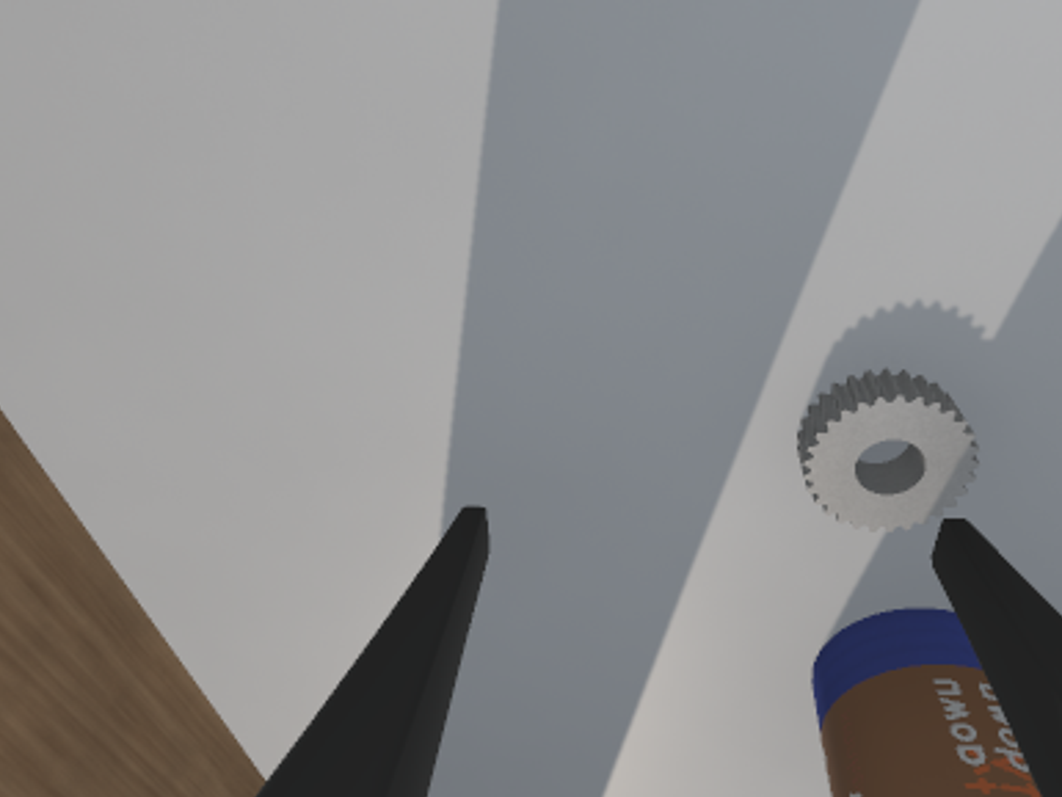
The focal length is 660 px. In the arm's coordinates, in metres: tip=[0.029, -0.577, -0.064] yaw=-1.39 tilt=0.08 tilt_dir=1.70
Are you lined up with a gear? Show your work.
Gear: at (897, 478)
Where the gripper would land: (710, 473)
Gap right in the image ≈ 0.037 m
Gap up in the image ≈ 0.007 m
Image right, in the arm's axes = (cos(yaw), sin(yaw)) = (cos(-1.39), sin(-1.39)) = (0.180, -0.984)
Image up, in the arm's axes = (-sin(yaw), cos(yaw)) = (0.984, 0.180)
Move = gap right · image right + gap up · image up = 0.037 · (0.180, -0.984) + 0.007 · (0.984, 0.180) = (0.014, -0.035) m
Goal = tip + move = (0.029, -0.577) + (0.014, -0.035) = (0.043, -0.612) m
Distance to move = √(0.014² + (-0.035)²) = 0.038 m
Lined up (within 0.02 m)? 0.038 ≥ 0.02, so no
